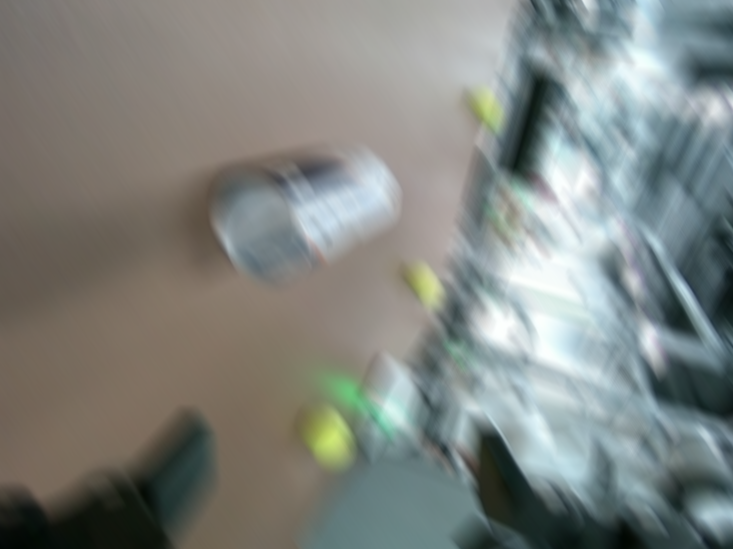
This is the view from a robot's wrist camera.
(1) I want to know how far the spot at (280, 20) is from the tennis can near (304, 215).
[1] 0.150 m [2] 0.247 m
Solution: 1
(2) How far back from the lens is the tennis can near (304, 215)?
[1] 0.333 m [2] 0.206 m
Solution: 1
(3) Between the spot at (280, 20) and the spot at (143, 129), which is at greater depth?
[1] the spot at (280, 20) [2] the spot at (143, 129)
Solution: 1
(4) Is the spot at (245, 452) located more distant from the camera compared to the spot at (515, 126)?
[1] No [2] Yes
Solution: 1
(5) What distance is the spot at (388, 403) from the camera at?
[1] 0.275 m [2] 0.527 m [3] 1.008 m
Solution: 3
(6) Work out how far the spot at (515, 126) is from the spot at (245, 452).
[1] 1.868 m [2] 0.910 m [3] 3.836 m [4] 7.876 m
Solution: 1
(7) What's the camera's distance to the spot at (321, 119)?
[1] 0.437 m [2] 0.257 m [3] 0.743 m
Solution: 1
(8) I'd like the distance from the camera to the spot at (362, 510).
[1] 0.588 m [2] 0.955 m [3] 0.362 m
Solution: 2
